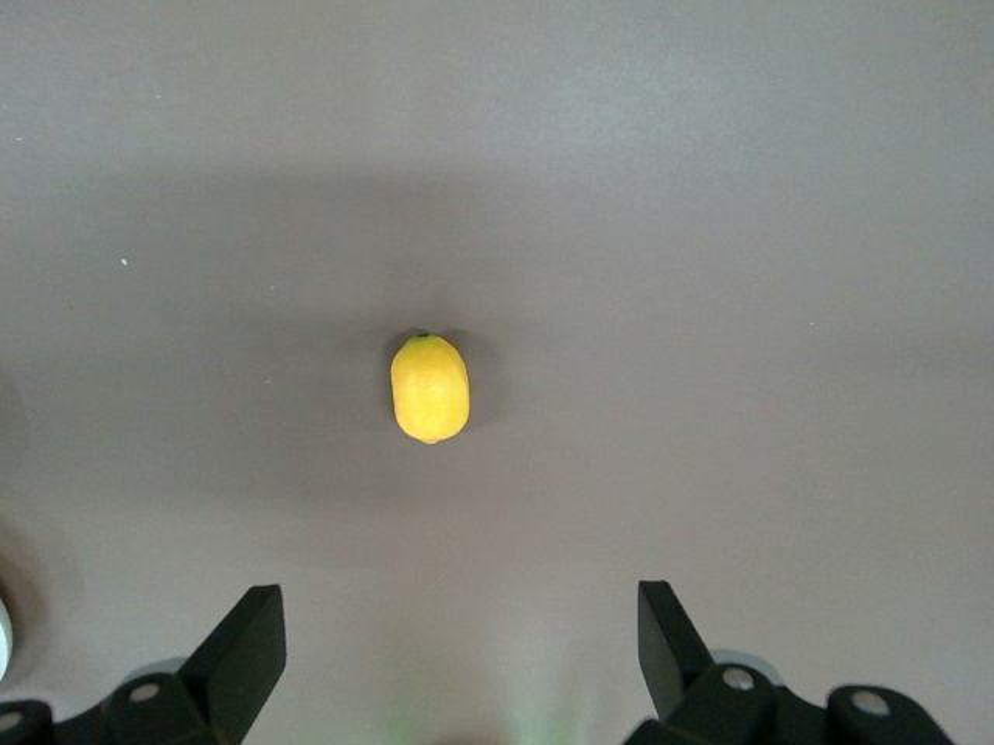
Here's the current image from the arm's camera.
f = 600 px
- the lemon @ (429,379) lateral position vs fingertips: 40 millimeters left.
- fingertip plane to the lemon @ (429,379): 296 millimeters.
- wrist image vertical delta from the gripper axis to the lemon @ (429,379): 22 millimeters up.
